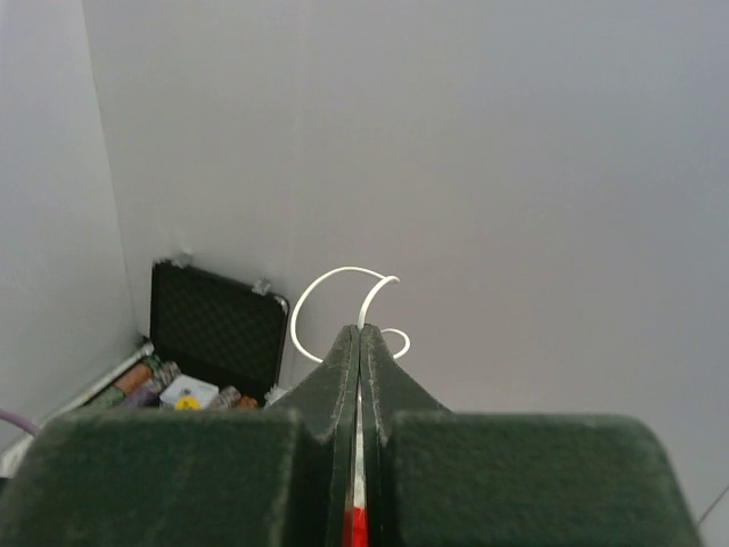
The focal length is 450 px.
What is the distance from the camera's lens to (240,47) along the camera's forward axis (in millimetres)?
673

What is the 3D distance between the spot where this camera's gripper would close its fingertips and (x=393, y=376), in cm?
5.1

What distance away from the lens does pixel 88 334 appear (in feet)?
2.997

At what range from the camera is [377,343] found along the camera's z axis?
0.124 metres

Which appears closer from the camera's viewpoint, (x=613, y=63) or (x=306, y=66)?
(x=613, y=63)

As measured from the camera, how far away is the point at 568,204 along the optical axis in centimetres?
62.8

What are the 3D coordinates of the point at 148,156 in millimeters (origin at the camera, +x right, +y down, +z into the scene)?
(-397, -223, 816)

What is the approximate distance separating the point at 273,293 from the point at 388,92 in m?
0.417

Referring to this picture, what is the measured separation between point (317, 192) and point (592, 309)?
474 millimetres

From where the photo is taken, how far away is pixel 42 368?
32.81 inches

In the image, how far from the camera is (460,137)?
0.634 m

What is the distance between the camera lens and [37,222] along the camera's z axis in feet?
2.435

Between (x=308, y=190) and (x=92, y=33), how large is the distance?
0.441 m

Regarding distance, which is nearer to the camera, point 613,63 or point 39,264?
point 613,63

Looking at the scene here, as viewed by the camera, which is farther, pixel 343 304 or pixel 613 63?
pixel 343 304

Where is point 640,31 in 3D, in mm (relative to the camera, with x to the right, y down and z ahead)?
(323, -289, 518)

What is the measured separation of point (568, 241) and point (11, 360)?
94.0 cm

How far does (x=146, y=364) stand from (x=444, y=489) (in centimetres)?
100.2

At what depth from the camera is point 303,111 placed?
689 mm

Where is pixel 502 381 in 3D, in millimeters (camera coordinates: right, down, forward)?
(244, 182, 790)

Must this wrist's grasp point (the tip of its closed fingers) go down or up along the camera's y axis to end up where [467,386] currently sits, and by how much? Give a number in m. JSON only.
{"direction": "down", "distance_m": 0.179}

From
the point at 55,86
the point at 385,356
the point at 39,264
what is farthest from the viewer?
the point at 39,264

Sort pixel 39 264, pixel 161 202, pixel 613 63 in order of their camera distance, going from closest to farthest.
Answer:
pixel 613 63 < pixel 39 264 < pixel 161 202

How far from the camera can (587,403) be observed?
0.754 metres

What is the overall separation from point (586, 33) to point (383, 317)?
0.516 m

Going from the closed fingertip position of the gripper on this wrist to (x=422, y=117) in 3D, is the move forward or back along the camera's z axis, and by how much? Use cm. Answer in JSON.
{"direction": "forward", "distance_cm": 49.0}

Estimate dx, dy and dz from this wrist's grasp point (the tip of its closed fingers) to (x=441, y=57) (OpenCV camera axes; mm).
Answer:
(104, -315, 447)
